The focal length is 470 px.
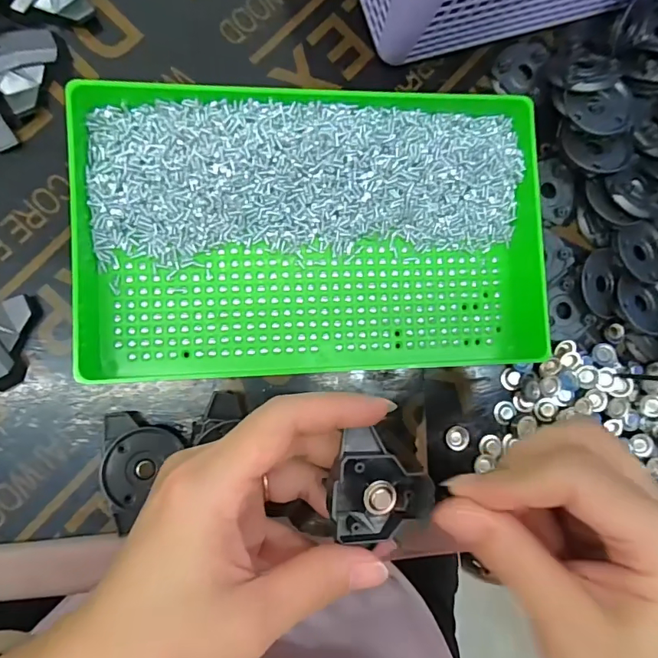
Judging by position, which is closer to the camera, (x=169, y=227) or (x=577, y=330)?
(x=169, y=227)

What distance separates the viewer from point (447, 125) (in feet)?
0.889

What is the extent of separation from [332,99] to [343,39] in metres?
0.069

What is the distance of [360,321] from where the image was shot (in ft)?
0.891

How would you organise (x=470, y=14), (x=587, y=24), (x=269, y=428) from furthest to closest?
1. (x=587, y=24)
2. (x=470, y=14)
3. (x=269, y=428)

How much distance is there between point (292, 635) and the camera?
0.888 feet

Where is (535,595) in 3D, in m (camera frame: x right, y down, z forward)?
(0.074, 0.096, 0.166)

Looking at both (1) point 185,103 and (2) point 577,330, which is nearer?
(1) point 185,103

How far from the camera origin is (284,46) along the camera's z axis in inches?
11.47

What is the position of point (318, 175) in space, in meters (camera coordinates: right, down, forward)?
(-0.006, -0.081, 0.252)

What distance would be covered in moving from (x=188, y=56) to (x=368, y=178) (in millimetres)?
133

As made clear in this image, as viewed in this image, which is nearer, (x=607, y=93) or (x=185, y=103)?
(x=185, y=103)

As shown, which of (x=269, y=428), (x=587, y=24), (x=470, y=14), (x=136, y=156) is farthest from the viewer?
(x=587, y=24)

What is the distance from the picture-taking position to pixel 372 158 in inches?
10.00

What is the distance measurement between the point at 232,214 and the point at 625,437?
278mm

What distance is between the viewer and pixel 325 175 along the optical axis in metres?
0.252

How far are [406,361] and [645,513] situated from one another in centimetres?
13.7

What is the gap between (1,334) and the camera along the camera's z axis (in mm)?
242

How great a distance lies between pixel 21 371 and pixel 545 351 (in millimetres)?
286

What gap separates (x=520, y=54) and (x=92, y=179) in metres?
0.271

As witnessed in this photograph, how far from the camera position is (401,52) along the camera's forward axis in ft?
0.937

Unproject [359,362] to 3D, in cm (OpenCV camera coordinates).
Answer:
(1.7, 2.0, 26.9)

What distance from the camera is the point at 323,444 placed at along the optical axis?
0.666 ft
